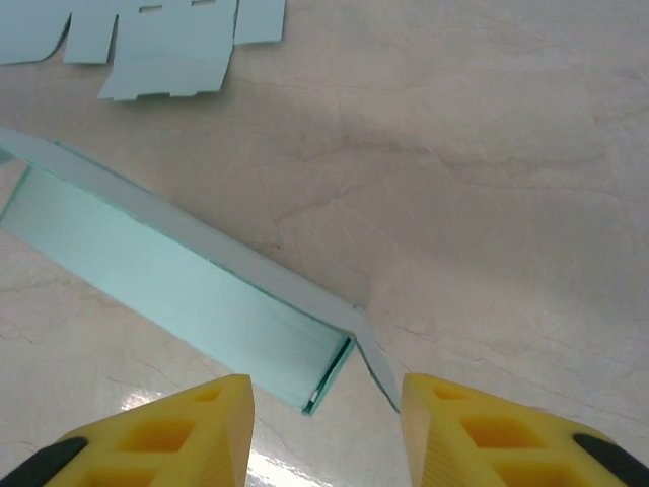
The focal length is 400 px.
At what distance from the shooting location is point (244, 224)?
26.7cm

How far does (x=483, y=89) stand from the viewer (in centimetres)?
25.0

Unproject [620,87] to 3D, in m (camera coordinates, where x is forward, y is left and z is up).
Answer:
(0.235, -0.178, 0.093)

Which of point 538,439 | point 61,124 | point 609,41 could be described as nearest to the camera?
point 538,439

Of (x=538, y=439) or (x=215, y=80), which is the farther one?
(x=215, y=80)

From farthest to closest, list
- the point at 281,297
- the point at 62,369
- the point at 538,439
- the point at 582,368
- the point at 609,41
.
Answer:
the point at 62,369 → the point at 609,41 → the point at 582,368 → the point at 281,297 → the point at 538,439

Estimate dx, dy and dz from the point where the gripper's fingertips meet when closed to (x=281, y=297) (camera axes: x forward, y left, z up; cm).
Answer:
(5.0, 1.5, 1.6)

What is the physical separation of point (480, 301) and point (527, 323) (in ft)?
0.091

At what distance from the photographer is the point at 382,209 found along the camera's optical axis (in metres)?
0.250

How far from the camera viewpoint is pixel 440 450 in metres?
0.065

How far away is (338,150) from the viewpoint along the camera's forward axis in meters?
0.262

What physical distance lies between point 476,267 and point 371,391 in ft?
0.313

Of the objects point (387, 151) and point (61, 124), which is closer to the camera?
point (387, 151)

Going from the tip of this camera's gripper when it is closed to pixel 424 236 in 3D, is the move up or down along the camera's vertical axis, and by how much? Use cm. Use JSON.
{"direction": "up", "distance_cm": 4.0}

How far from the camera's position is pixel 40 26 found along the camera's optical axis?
33.0 centimetres

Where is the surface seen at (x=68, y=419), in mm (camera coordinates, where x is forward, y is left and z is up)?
(268, 171, -118)

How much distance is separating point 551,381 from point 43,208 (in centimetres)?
26.2

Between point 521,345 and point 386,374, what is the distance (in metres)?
0.077

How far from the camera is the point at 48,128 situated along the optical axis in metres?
0.312

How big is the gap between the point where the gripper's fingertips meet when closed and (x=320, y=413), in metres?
0.159

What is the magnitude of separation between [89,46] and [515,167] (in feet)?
1.080

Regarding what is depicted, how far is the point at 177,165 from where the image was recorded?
0.930 ft

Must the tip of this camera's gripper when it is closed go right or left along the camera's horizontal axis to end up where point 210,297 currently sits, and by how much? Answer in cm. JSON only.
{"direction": "left", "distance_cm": 4.3}

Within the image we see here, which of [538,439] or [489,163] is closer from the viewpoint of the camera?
[538,439]

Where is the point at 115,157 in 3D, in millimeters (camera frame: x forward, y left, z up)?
(295, 153, 65)

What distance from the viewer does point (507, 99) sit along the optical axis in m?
0.246

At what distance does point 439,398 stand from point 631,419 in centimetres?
20.0
